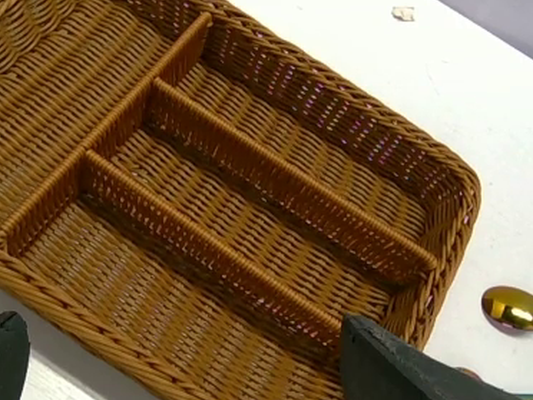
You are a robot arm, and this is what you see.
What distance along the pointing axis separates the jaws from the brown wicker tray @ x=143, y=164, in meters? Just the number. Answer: 0.266
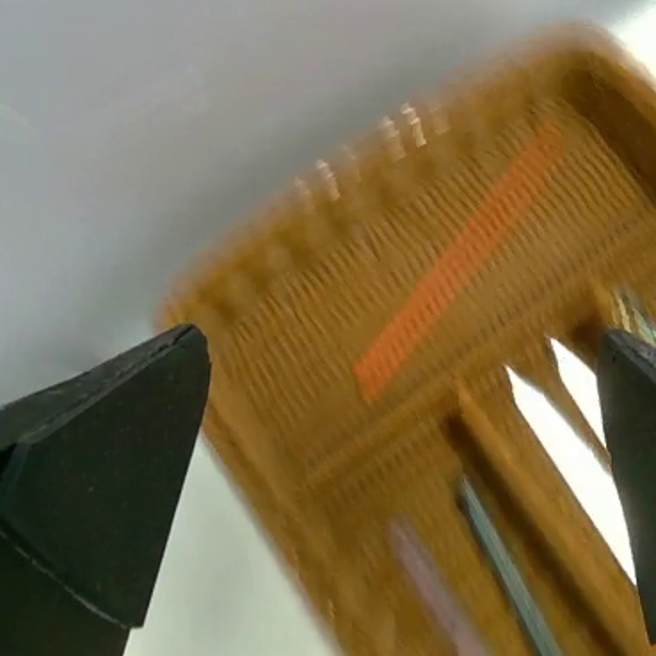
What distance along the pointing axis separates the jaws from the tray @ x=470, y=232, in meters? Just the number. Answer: 0.190
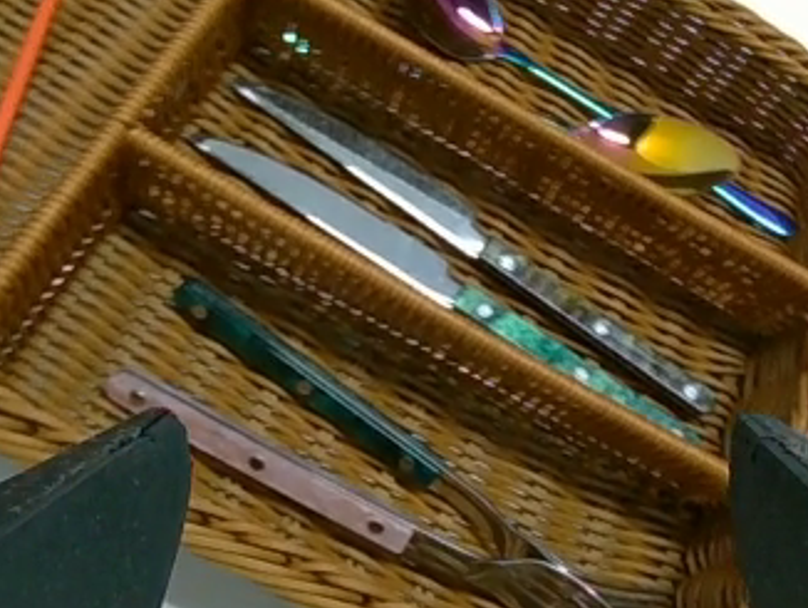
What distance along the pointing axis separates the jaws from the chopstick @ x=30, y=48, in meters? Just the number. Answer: 0.223
